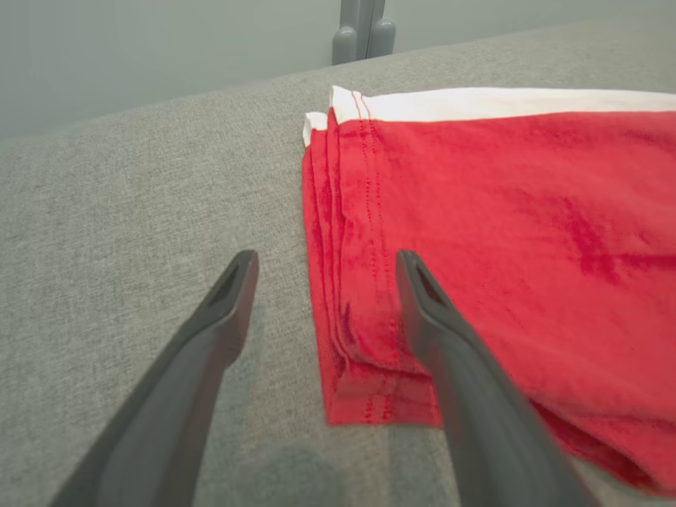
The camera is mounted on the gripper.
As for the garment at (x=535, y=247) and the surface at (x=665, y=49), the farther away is the surface at (x=665, y=49).
